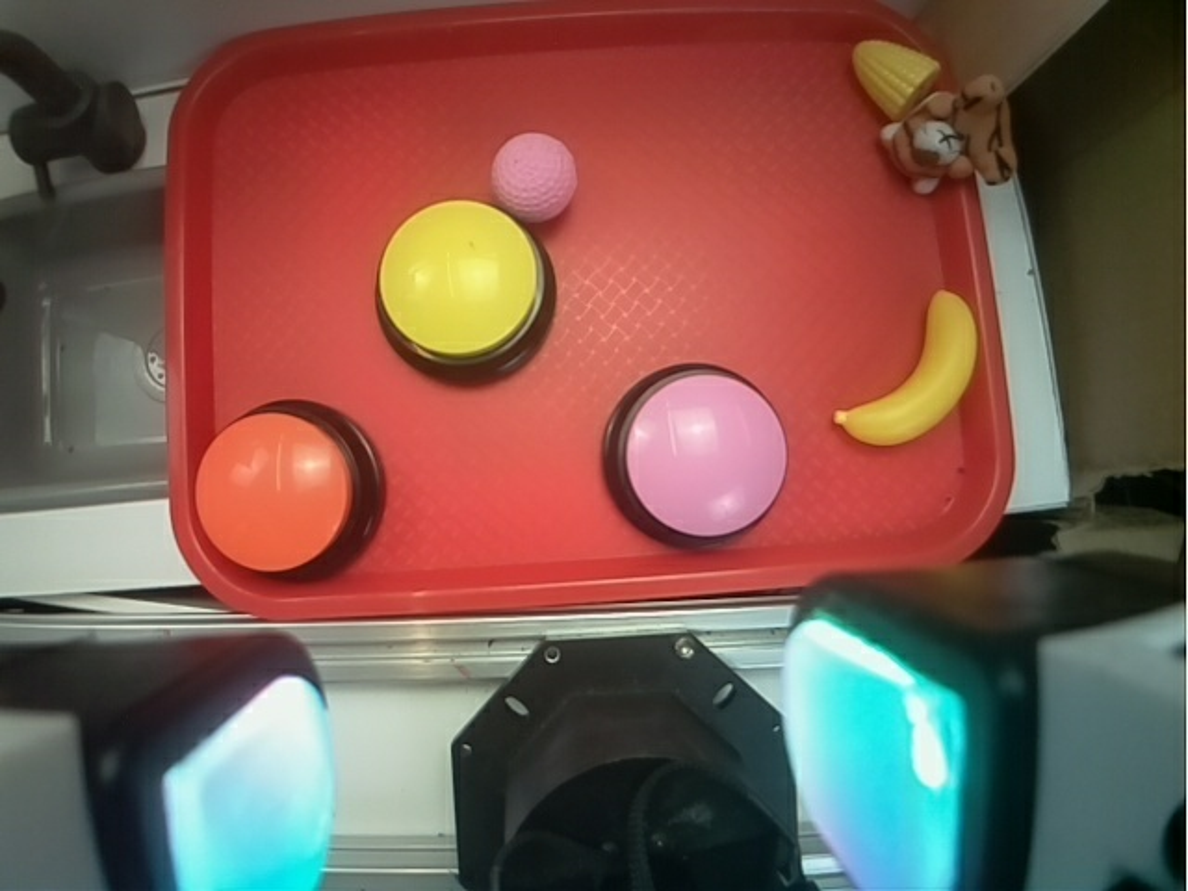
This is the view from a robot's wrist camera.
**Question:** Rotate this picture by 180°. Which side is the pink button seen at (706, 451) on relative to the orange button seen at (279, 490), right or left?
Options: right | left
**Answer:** left

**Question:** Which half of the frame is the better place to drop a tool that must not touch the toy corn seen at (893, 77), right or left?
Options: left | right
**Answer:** left

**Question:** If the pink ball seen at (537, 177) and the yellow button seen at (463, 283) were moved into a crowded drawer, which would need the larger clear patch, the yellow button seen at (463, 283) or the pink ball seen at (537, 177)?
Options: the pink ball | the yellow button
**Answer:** the yellow button

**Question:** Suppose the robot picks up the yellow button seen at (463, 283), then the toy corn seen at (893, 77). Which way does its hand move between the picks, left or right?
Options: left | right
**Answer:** right

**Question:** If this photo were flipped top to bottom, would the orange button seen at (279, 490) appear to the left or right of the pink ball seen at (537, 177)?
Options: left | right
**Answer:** left

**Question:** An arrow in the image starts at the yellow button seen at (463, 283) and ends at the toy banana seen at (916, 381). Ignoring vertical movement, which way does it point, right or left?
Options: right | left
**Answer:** right

